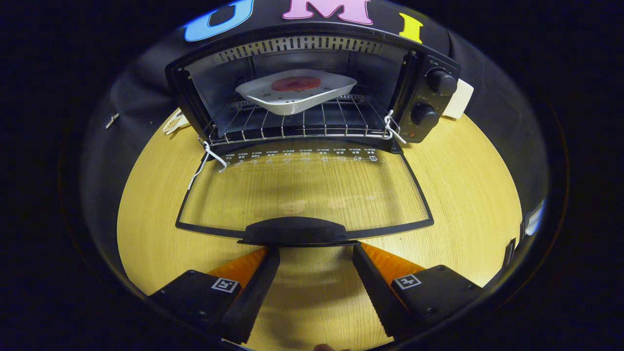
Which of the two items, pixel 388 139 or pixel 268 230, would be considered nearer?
pixel 268 230

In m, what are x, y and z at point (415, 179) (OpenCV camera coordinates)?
(0.146, -0.005, 0.202)

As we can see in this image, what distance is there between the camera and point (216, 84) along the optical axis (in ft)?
0.53

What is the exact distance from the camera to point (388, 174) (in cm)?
20.7

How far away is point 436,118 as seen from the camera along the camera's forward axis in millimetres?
151

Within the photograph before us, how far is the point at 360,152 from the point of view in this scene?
22.7 cm

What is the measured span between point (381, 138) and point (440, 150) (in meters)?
0.17

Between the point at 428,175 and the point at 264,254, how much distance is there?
253 millimetres

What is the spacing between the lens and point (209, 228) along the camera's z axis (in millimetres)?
159

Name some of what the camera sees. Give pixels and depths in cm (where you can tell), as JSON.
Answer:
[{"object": "toaster oven", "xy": [421, 91], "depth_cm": 12.6}, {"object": "wooden table", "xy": [146, 214]}, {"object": "door handle", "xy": [295, 230], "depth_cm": 15.2}, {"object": "white tray", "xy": [292, 100], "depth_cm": 17.2}]

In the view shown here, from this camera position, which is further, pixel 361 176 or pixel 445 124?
pixel 445 124

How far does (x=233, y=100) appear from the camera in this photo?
0.754 feet

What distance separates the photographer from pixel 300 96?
0.18m

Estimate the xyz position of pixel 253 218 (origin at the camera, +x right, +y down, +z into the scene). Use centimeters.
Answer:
(-7.1, 4.9, 17.1)

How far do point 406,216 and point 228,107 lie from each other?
334mm

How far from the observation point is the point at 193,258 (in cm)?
13.5

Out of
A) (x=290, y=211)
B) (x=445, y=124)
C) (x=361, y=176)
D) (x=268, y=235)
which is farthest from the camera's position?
(x=445, y=124)

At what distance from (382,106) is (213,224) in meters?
0.29
